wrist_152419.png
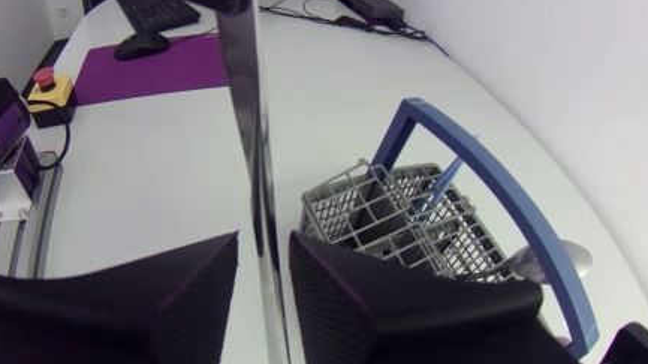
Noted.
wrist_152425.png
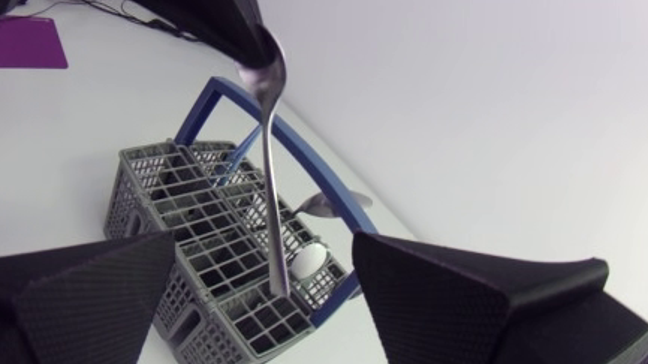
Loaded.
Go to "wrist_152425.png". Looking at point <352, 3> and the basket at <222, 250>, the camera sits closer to the basket at <222, 250>.
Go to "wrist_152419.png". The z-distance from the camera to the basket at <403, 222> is 26.9 centimetres.
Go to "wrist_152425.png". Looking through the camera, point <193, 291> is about 24.0 centimetres away.
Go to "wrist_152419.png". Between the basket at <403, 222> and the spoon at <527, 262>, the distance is 10.8 centimetres.
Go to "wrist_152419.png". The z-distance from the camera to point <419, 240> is 25.5 centimetres.
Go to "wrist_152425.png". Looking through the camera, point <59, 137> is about 36.2 centimetres away.
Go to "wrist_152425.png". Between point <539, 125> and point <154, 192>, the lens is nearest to point <154, 192>.
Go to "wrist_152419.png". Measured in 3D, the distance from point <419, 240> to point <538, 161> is 49.7 centimetres.
